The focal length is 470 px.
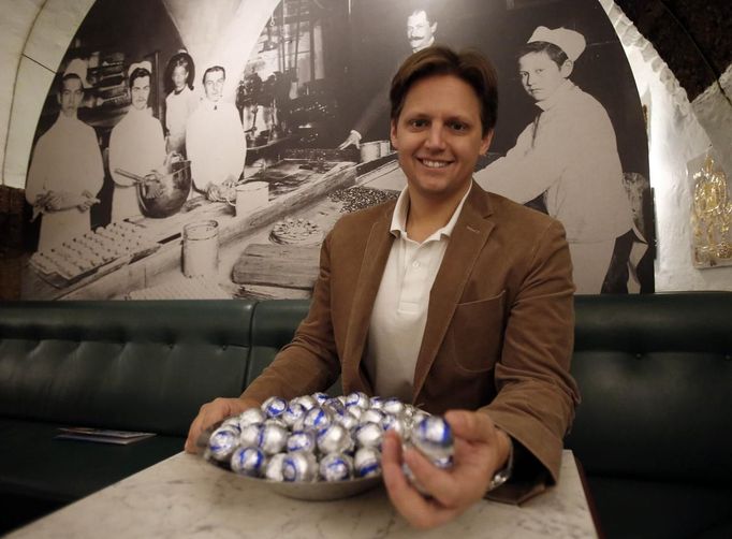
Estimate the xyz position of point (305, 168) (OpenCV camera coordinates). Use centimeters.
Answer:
(-27, -45, 205)

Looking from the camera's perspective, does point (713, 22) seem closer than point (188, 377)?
Yes

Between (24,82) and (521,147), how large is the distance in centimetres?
271

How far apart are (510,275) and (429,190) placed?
29 cm

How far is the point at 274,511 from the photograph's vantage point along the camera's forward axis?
610mm

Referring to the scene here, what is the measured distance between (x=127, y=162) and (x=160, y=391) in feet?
3.89

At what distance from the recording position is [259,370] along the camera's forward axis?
6.11 feet

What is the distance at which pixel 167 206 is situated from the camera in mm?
2281

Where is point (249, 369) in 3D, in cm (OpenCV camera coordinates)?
(-47, 41, 189)

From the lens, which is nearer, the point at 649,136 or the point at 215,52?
the point at 649,136

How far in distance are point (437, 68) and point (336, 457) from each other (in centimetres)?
87

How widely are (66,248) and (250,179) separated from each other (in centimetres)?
116

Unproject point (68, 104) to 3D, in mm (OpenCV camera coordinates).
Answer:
(-1614, -893, 2521)

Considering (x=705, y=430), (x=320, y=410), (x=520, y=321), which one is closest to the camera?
(x=320, y=410)

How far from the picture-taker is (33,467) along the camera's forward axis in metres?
1.60

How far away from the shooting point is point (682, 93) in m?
1.79

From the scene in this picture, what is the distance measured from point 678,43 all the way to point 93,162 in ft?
8.68

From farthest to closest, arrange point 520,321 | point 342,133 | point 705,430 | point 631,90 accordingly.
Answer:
1. point 342,133
2. point 631,90
3. point 705,430
4. point 520,321

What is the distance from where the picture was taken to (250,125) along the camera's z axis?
2.14 m

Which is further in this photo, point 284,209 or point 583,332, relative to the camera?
point 284,209

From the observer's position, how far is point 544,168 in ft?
5.77

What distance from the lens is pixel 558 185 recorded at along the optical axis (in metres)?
1.74

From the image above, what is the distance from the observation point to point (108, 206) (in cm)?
242
